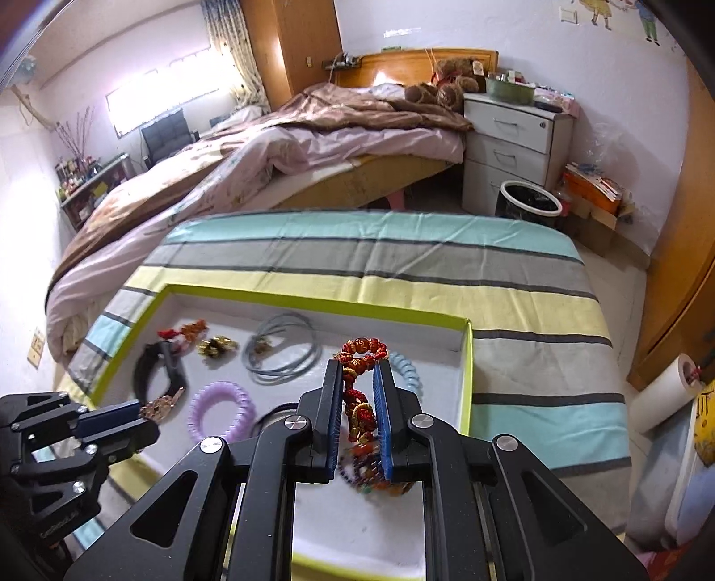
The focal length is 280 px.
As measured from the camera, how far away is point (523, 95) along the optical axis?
0.660 m

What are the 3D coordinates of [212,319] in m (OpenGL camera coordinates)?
(-0.130, -0.018, -0.228)

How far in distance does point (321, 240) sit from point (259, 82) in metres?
2.753

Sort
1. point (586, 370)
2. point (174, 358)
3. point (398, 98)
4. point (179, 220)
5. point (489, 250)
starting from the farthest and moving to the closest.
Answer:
point (398, 98)
point (179, 220)
point (489, 250)
point (174, 358)
point (586, 370)

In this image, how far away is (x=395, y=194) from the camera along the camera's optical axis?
105.9cm

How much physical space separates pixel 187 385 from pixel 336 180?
2.493ft

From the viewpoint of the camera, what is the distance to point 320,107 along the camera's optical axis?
1.456m

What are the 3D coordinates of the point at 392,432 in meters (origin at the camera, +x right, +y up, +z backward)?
(0.011, -0.039, -0.074)

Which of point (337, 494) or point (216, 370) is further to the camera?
point (216, 370)

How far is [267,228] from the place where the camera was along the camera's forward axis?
1.062ft

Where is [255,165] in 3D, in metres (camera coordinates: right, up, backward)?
(-0.265, 0.358, -0.637)

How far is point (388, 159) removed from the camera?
860 millimetres

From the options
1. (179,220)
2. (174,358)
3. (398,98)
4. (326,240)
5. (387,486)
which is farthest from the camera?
(398,98)

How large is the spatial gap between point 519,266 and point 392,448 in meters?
0.221

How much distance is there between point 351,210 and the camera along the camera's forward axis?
1.038ft

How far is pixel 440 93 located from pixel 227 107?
2.286m

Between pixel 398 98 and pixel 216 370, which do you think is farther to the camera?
pixel 398 98

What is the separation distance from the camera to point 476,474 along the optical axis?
2.46 inches

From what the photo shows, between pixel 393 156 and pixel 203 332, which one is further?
pixel 393 156

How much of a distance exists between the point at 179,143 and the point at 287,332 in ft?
8.653

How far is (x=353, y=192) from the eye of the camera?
2.835 ft

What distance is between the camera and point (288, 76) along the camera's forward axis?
1615 millimetres

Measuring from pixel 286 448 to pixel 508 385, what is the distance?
148 mm
